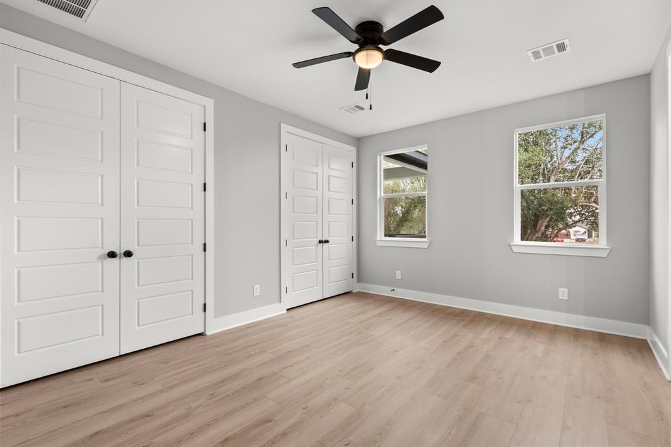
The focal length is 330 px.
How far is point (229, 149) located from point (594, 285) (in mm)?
4473

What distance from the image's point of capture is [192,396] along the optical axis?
231cm

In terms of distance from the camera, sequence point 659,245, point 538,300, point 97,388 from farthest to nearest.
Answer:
point 538,300
point 659,245
point 97,388

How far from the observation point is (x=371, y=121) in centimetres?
498

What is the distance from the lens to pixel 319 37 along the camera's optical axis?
276 centimetres

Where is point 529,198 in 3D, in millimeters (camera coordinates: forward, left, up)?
(4176, -2486, 316)

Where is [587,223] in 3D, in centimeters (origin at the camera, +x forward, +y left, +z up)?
(380, -294, 0)

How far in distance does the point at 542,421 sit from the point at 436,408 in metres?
0.62

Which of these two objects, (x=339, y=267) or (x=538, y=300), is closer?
(x=538, y=300)

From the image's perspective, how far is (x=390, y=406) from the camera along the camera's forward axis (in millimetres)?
2182

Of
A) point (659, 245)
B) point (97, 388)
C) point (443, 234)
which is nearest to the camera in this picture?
point (97, 388)

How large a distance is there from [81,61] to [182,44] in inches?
32.2

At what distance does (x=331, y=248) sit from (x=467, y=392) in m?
3.26

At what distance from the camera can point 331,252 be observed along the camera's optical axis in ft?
17.5

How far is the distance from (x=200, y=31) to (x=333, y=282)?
3869 mm

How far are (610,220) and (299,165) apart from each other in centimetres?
385

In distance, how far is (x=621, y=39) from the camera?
109 inches

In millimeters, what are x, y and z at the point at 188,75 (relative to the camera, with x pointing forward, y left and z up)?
(3471, 1570, 1577)

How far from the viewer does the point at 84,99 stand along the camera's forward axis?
2746 mm

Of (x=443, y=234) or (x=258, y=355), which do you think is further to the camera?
(x=443, y=234)

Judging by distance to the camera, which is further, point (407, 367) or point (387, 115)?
point (387, 115)

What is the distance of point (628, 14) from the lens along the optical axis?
96.7 inches

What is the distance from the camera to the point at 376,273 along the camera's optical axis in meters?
5.68
